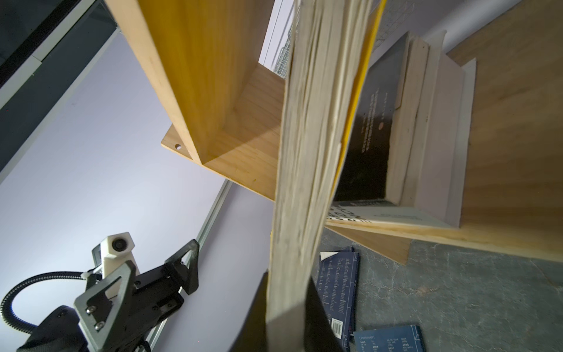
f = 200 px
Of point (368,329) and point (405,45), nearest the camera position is point (405,45).
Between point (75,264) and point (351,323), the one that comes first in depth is point (351,323).
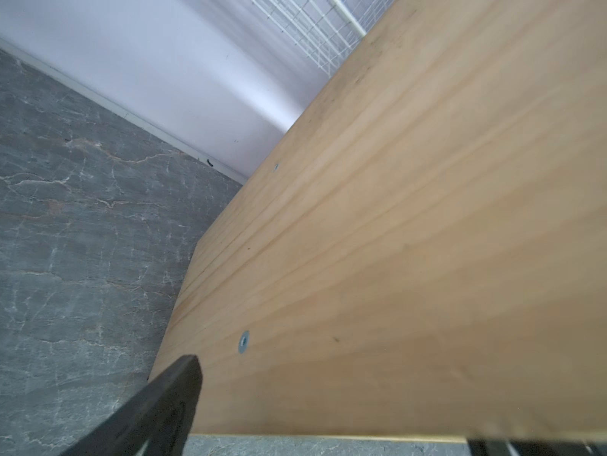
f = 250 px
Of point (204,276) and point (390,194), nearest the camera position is point (390,194).
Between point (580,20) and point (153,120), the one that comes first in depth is point (580,20).
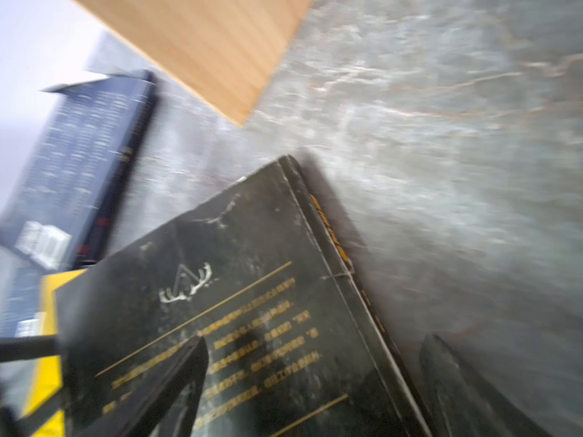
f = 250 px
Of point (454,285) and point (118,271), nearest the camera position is point (454,285).
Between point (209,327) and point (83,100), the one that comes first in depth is point (209,327).
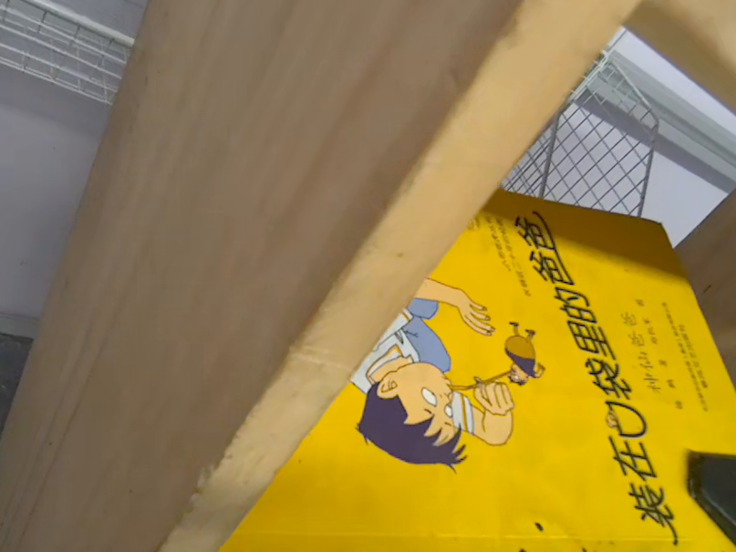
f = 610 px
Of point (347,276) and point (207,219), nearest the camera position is point (347,276).
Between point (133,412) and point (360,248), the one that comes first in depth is point (360,248).
